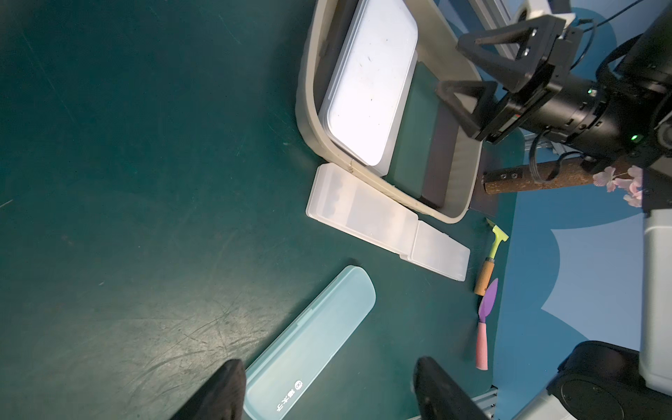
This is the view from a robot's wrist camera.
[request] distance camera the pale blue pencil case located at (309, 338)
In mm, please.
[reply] 297
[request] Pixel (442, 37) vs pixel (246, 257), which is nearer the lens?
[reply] pixel (246, 257)
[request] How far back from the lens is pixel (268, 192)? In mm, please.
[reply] 266
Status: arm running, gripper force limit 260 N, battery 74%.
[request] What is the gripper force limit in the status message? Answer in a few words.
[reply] 260 N
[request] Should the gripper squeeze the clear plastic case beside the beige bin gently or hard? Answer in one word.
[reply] Gently
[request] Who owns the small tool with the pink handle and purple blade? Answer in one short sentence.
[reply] The photo can't tell me who owns it.
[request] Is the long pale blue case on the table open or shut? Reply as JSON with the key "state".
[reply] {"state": "shut"}
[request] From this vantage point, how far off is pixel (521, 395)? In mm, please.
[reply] 629
